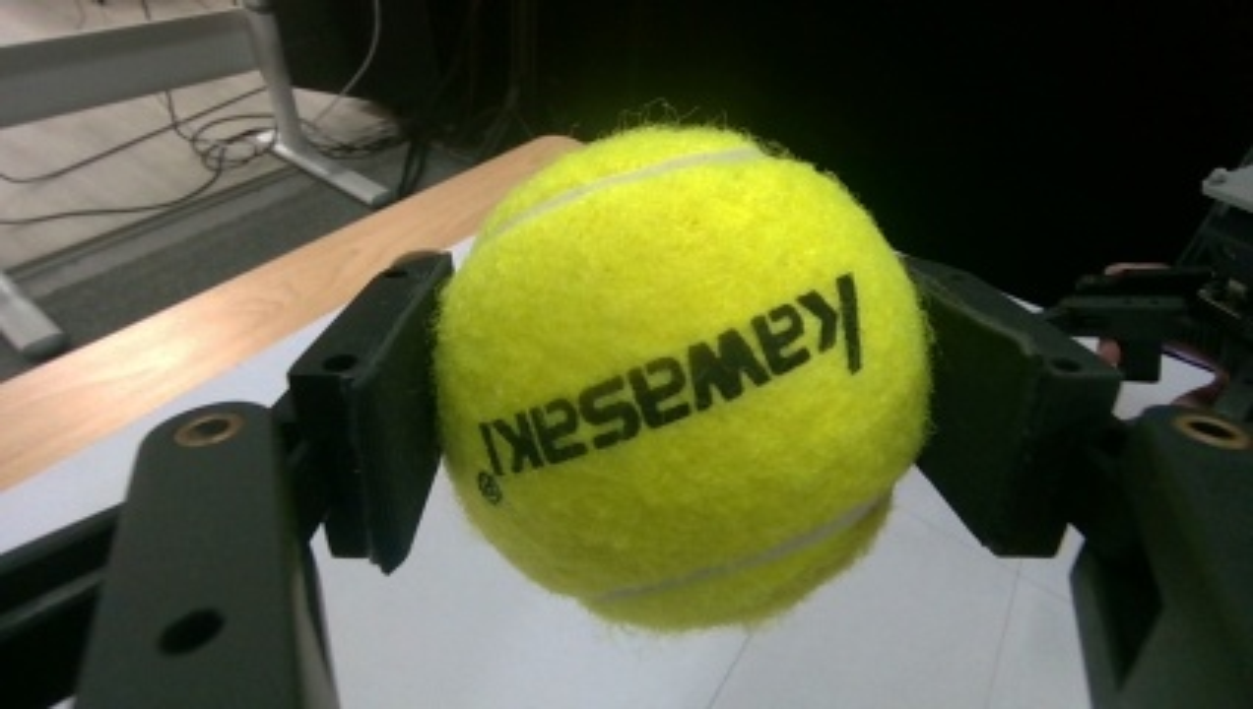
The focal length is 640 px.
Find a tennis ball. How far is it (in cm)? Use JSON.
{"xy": [684, 379], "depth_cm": 5.6}
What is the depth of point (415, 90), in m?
1.780
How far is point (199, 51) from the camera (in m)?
1.541
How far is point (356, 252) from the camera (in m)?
0.476
